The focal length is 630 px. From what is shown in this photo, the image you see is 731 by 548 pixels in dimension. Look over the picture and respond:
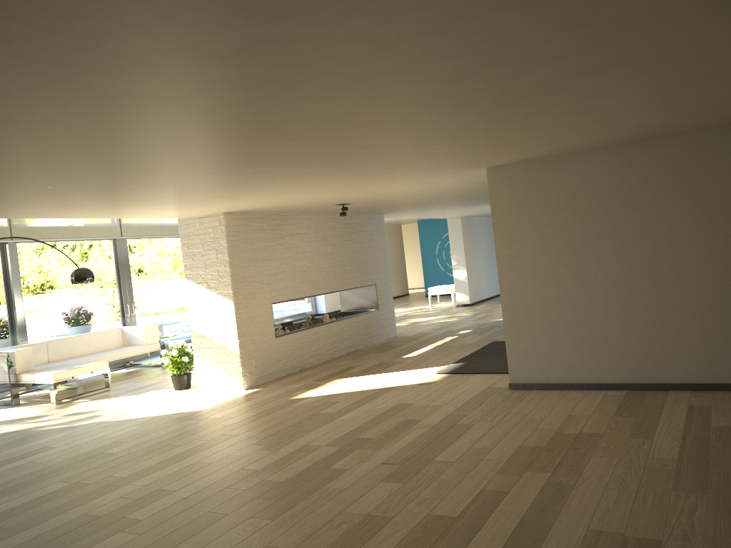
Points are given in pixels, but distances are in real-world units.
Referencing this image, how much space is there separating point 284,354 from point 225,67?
18.9 ft

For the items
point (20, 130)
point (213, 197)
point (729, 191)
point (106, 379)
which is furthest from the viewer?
point (106, 379)

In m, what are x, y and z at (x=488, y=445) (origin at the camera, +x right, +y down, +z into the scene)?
(0.79, 1.15, 4.06)

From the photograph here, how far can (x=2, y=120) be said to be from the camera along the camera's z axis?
7.86 feet

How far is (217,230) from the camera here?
6.92 metres

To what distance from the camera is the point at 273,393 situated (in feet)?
21.5

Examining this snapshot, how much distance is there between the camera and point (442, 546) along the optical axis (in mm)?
2748

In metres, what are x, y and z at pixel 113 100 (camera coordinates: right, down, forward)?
(-0.92, -0.60, 2.30)

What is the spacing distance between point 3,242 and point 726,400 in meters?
8.84

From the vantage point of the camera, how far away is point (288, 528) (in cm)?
313

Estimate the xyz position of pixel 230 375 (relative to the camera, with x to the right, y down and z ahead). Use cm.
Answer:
(-149, 121, 696)

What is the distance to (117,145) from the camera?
9.92ft

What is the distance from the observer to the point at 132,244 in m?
10.8

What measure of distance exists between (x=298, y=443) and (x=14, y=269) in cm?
636

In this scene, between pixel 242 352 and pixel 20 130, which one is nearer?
pixel 20 130

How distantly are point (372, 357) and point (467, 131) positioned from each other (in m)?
4.90

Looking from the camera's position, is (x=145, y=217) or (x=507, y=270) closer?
(x=507, y=270)

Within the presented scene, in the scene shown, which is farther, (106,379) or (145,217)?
(106,379)

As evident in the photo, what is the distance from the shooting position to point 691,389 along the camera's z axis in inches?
190

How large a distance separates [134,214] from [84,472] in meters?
2.55

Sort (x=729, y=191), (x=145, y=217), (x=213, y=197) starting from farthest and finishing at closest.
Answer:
1. (x=145, y=217)
2. (x=213, y=197)
3. (x=729, y=191)

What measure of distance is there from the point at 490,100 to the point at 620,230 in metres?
2.54

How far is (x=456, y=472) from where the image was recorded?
3.64 metres
